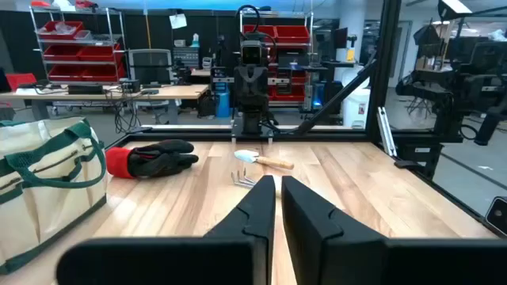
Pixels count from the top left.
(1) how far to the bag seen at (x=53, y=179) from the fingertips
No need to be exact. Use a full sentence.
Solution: From the end effector fingertips to the bag seen at (x=53, y=179) it is 35 centimetres.
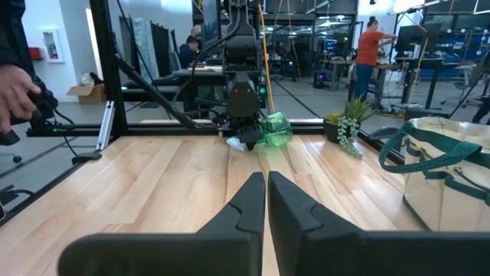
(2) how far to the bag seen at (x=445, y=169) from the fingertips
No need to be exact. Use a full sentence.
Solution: From the end effector fingertips to the bag seen at (x=445, y=169) it is 30 centimetres.
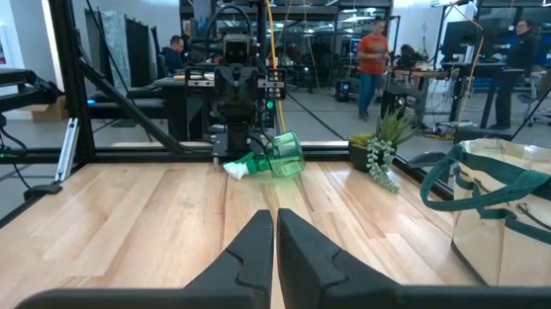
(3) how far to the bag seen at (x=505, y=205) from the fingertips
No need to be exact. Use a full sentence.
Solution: From the end effector fingertips to the bag seen at (x=505, y=205) it is 30 centimetres.
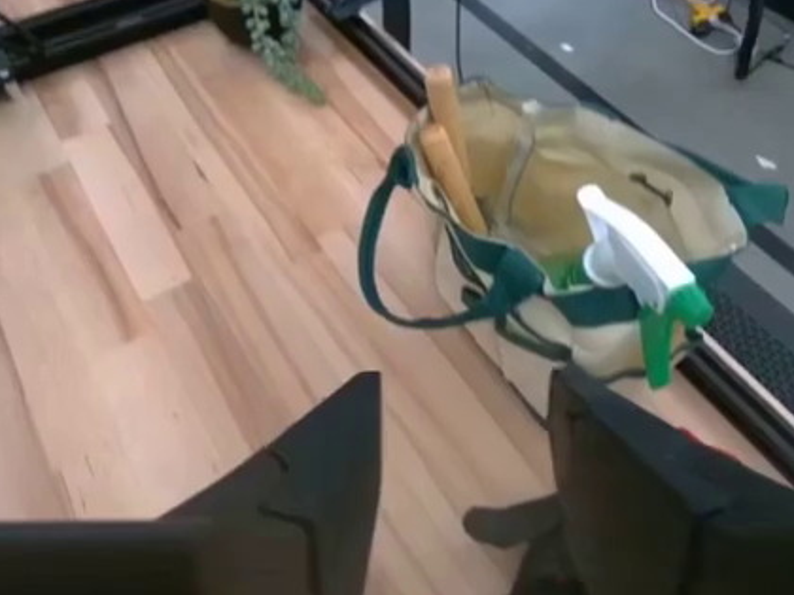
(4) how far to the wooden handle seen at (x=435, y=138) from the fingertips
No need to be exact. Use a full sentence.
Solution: From the end effector fingertips to the wooden handle seen at (x=435, y=138) it is 27 centimetres.
